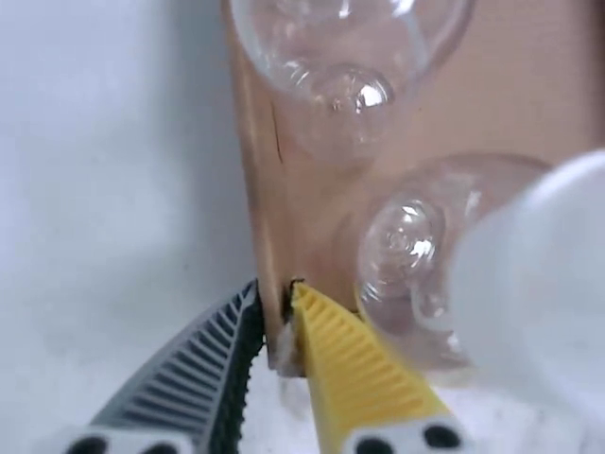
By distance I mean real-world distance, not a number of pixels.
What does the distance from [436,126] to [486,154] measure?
2.0 centimetres

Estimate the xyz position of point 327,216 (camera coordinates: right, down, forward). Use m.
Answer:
(0.008, -0.004, 0.147)

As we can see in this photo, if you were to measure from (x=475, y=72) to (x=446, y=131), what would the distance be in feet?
0.075

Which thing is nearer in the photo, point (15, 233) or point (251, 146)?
point (251, 146)

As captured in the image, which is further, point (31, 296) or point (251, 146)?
point (31, 296)

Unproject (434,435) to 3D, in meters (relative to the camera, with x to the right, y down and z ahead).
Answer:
(0.024, 0.038, 0.079)

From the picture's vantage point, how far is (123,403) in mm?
84

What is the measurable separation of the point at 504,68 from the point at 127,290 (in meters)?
0.155

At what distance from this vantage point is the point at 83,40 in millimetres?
154

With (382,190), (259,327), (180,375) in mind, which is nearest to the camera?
(180,375)

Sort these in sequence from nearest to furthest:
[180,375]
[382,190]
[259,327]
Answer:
[180,375], [259,327], [382,190]

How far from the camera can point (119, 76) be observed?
0.505ft

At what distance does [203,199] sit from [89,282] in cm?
5.1

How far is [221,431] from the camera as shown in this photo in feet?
0.264

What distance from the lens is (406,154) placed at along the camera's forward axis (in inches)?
5.84

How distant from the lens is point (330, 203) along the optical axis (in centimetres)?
14.7

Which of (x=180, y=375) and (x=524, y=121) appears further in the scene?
(x=524, y=121)

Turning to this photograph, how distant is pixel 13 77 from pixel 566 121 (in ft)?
0.652

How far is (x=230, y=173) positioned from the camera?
0.153 meters

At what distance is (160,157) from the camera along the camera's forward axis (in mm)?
154

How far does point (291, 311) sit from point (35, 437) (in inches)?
4.40

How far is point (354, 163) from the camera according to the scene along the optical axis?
147 mm

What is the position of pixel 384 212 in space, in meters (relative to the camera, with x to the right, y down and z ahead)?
(0.028, -0.005, 0.148)
